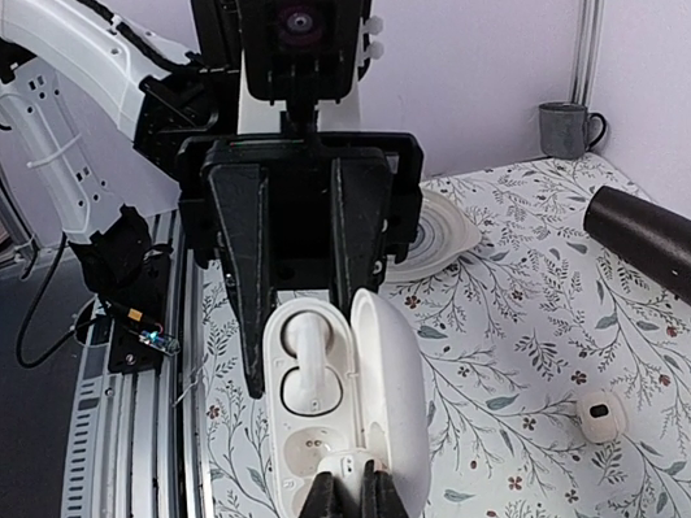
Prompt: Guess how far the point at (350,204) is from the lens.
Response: 14.7 centimetres.

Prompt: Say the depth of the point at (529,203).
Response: 62.3 centimetres.

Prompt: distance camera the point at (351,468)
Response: 8.8 centimetres.

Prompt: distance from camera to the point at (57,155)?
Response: 35.3 centimetres.

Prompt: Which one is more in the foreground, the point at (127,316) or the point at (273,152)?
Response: The point at (273,152).

